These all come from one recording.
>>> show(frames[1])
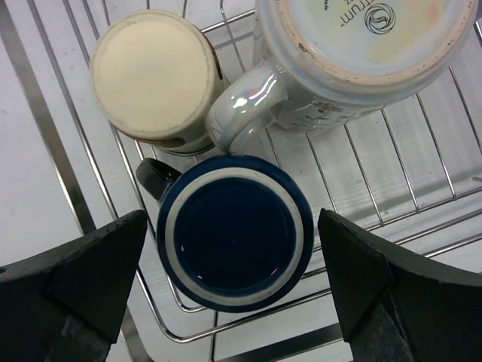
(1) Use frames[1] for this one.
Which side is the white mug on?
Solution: Right
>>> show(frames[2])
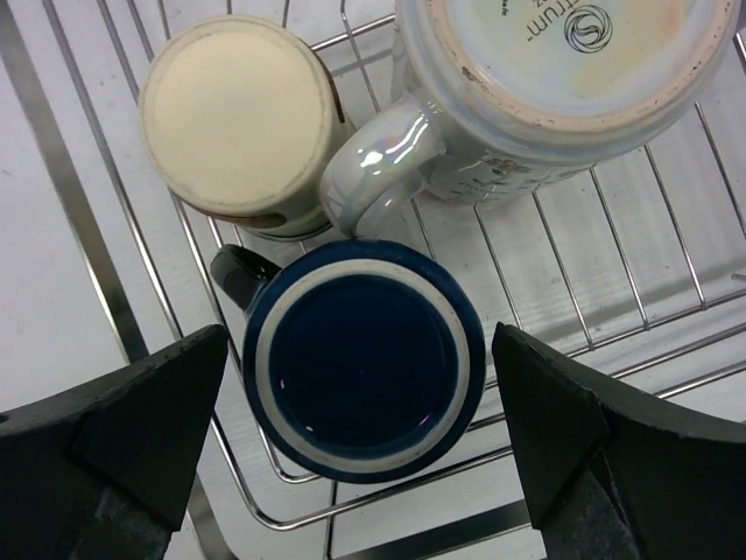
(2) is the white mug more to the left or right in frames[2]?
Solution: Right
